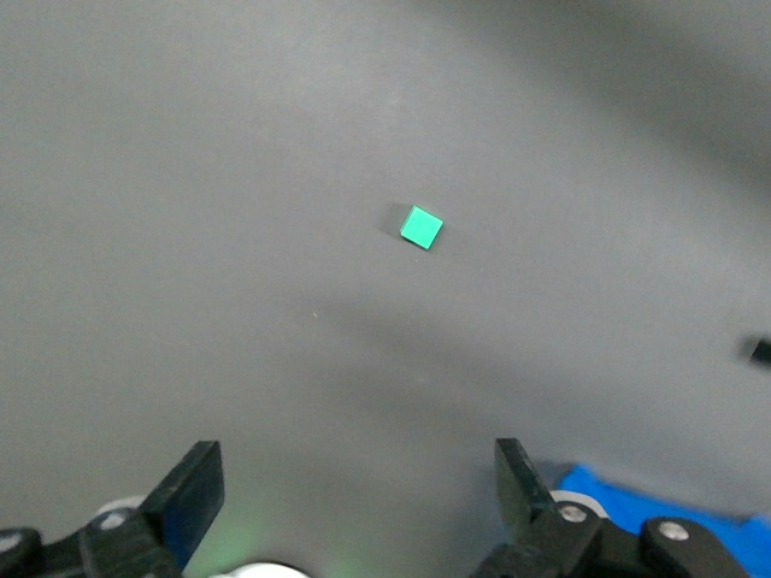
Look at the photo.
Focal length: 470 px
what is distance of the green cube to the camera
Give it in inches. Use a full sentence. In this image, the depth of the green cube is roughly 20.6 inches.
How far is the green cube laterally from where the fingertips are? Give it in inches. Use a full sentence. The sideways correction needed to align the end effector with the green cube is 1.8 inches to the right.
Homework: in the wrist camera image, how far above or below the gripper axis is the green cube? Give it in inches. Use a full sentence. Relative to where the jaws point in the wrist view, the green cube is 4.1 inches up.
